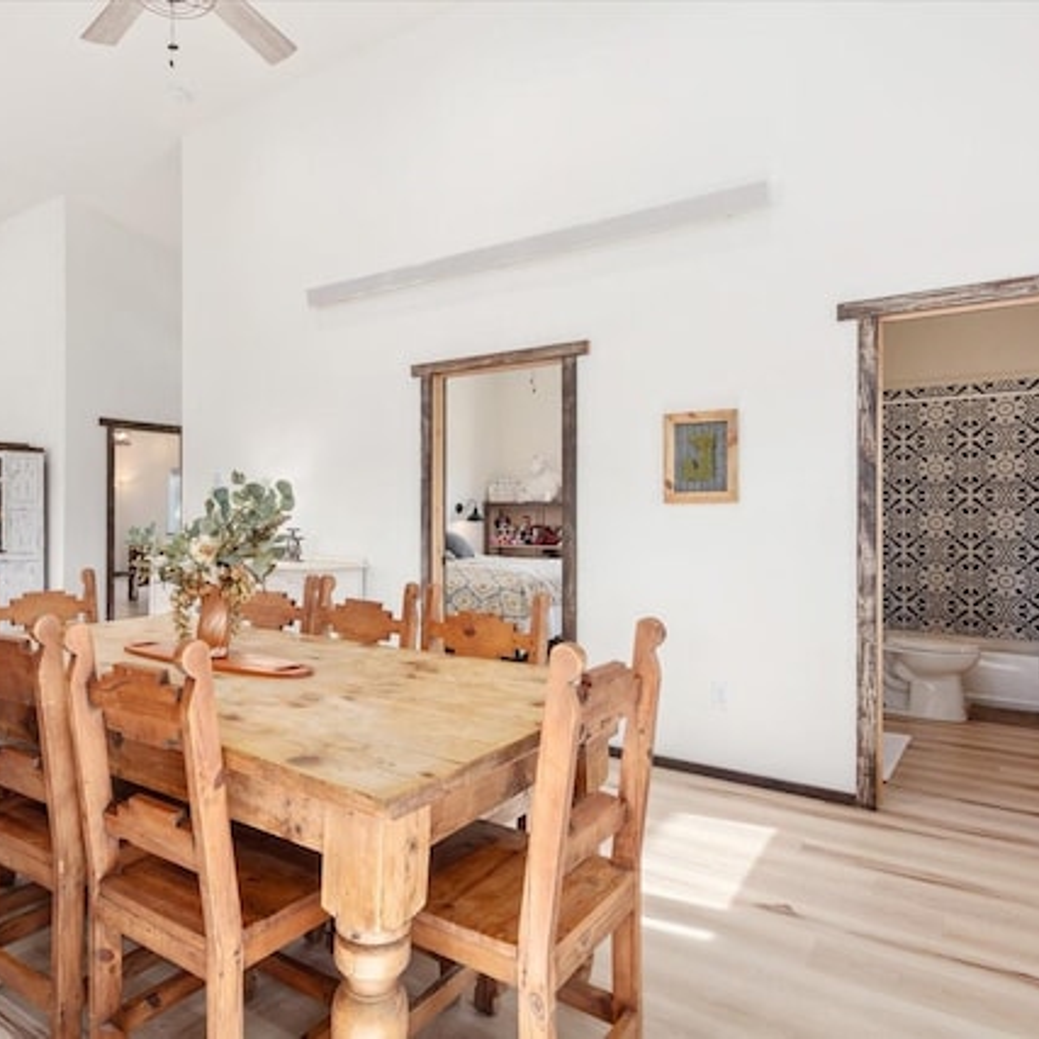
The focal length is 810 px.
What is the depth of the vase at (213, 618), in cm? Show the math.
Edges: (213, 587), (213, 658)
Actual span ≈ 20.3 cm
Span in the image = 658 - 587 = 71 px
Depth = focal length * actual span / span in the image = 810 * 20.3 / 71 = 231.6 cm
